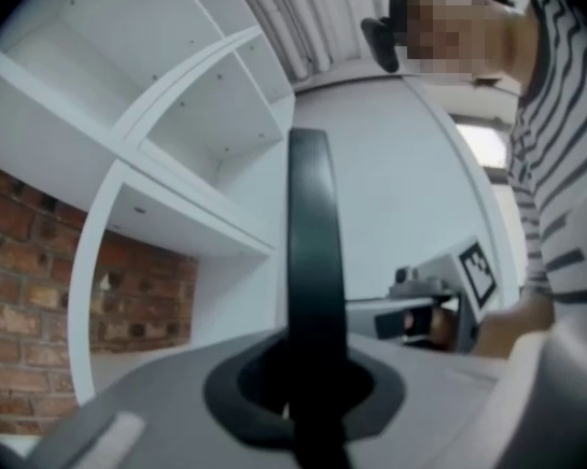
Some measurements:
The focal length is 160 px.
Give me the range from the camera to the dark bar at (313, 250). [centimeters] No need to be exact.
Approximately 7 centimeters.

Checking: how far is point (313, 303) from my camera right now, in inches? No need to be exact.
Roughly 2 inches from the viewpoint.

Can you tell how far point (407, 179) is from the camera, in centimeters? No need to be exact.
Maybe 60 centimeters.

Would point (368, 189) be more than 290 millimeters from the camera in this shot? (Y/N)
Y

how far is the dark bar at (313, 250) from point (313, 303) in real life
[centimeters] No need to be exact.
roughly 2 centimeters

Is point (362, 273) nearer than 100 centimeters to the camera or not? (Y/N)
Y

